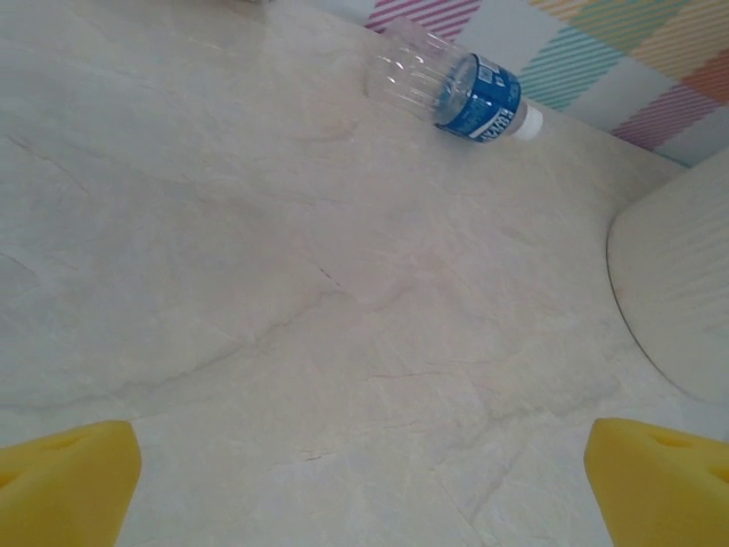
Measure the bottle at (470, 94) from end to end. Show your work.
True size ≈ 16.1 cm
Edge pixels: (379, 53), (540, 127)
Apparent size = √((540 - 379)² + (127 - 53)²) = 177 px
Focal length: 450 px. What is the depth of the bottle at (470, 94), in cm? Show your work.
Depth = focal length × true size / apparent size = 450 × 16.1 / 177 = 40.9 cm
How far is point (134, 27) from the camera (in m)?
0.30
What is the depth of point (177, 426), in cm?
22.9
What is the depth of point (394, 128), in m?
0.38
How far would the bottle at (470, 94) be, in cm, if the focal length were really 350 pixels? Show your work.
Depth = focal length × true size / apparent size = 350 × 16.1 / 177 = 31.8 cm
